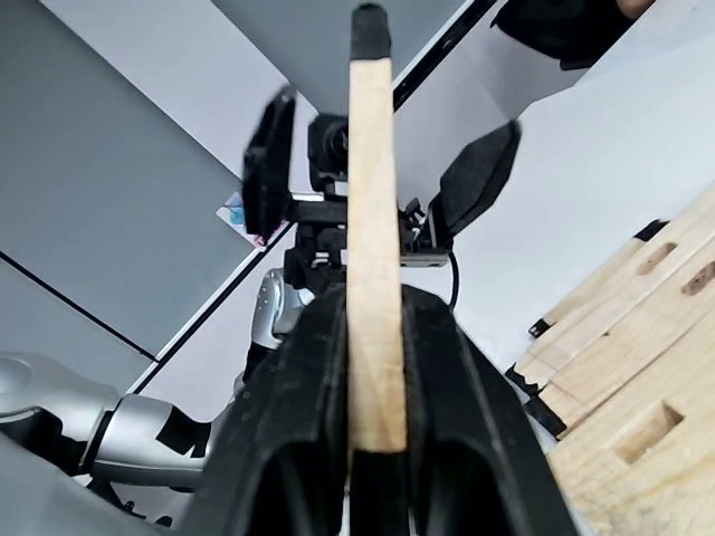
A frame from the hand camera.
what is distance of pixel (518, 337) to the camera
[inches] Use a full sentence.

Pixel (518, 337) lies at roughly 12.0 inches from the camera.

More than 40 inches between the camera and pixel (238, 257)?

Yes

Which is at a greater distance from the camera, pixel (522, 314) or pixel (637, 128)? Use a full sentence.

Checking pixel (522, 314) against pixel (637, 128), the farther from the camera turns out to be pixel (637, 128).

Estimate the true distance between pixel (264, 310) and pixel (170, 475). [inches] Use a full sentence.

In the real scene, pixel (264, 310) and pixel (170, 475) are separated by 6.1 inches, point to point.

Guess how far pixel (264, 310) is from the lens. [inches] Use a full sentence.

The range from the camera to pixel (264, 310) is 12.1 inches.

please estimate depth for pixel (170, 475)
[inches] Use a full sentence.

The depth of pixel (170, 475) is 11.1 inches.

Depth reading at pixel (194, 92)? [inches] Use a full sentence.

The depth of pixel (194, 92) is 53.2 inches.

Give me the direct distance from pixel (194, 92) to pixel (637, 128). [inches] Use a full sentence.

The actual distance between pixel (194, 92) and pixel (637, 128) is close to 58.7 inches.

